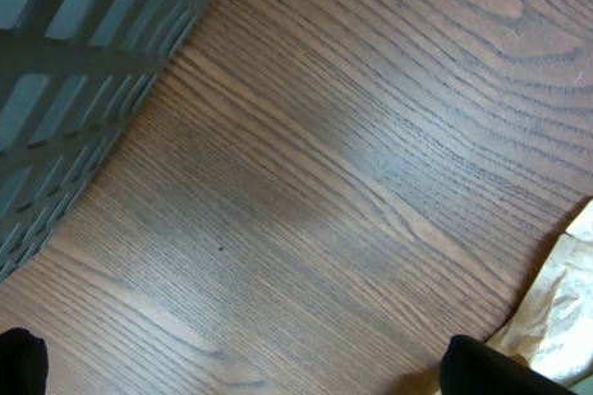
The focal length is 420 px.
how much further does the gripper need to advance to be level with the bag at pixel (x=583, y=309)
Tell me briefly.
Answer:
Looks like 13.0 cm.
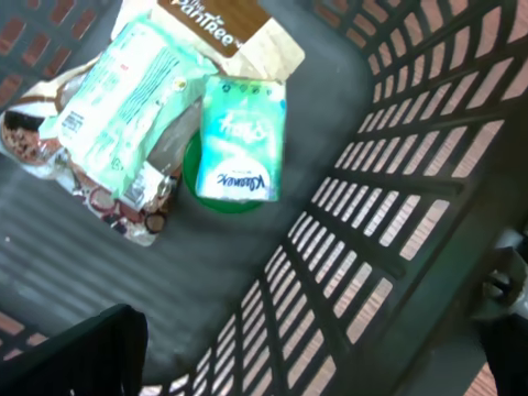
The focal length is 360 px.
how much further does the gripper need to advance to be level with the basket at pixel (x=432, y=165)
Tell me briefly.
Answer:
Looks like 8.3 cm.
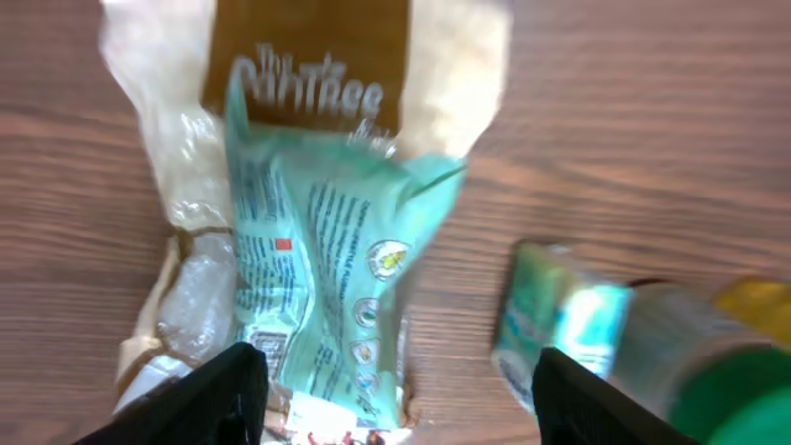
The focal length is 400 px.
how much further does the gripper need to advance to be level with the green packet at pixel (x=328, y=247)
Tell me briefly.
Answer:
Looks like 3.0 cm.
